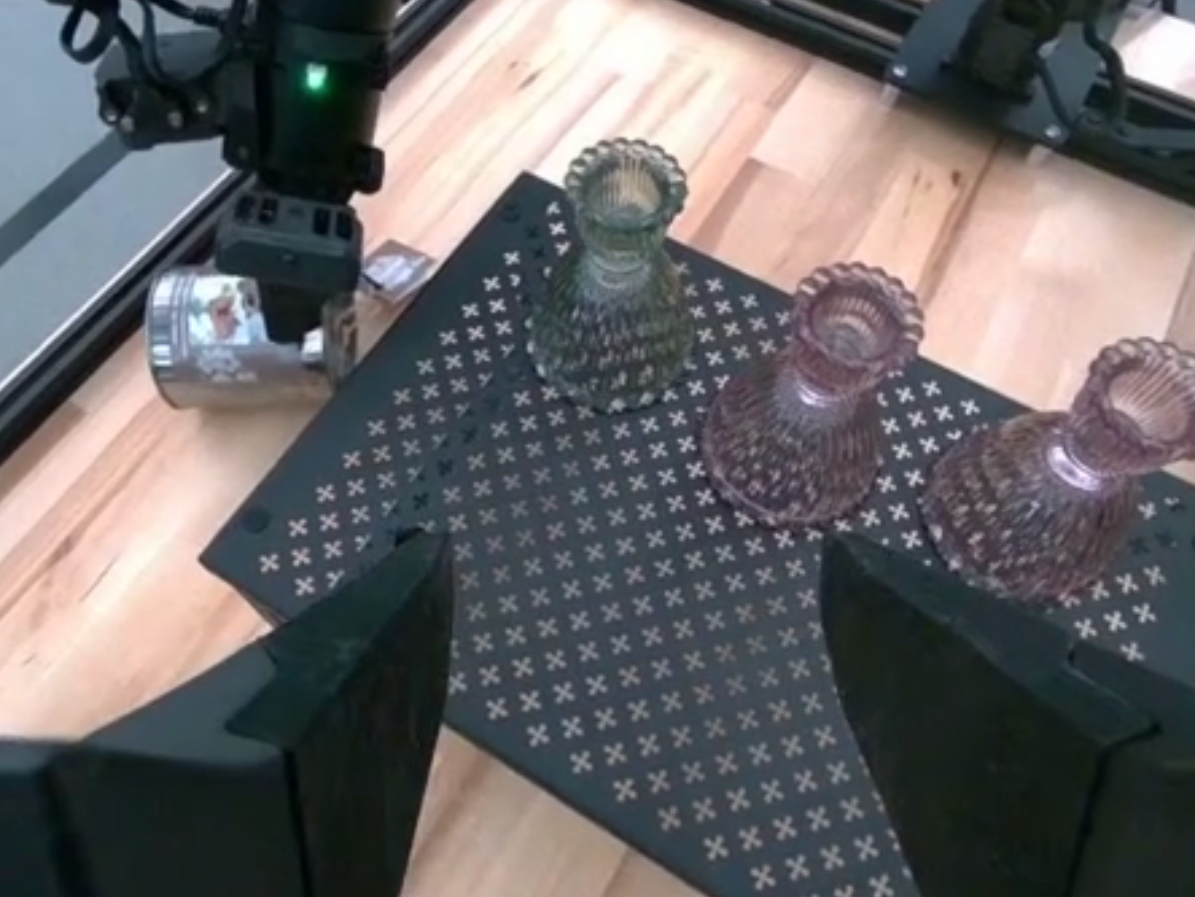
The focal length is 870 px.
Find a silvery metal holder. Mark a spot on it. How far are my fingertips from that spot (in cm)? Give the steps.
Where the fingertips would meet: at (645, 578), depth ≈ 11.0 cm
Silvery metal holder: at (224, 367), depth ≈ 43.2 cm
Ahead = object depth − fingertip depth = 43.2 − 11.0 = 32.2 cm
Right of the fingertips ≈ -17.9 cm
Down from the fingertips ≈ -4.8 cm
Straight-line distance = √(ahead² + right² + down²) = √(32.2² + (-17.9)² + (-4.8)²) = 37.2 cm
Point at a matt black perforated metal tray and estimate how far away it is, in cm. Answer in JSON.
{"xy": [639, 672], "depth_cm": 29.1}
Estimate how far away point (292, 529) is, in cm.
31.3
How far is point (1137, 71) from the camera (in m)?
0.627
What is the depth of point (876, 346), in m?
0.261
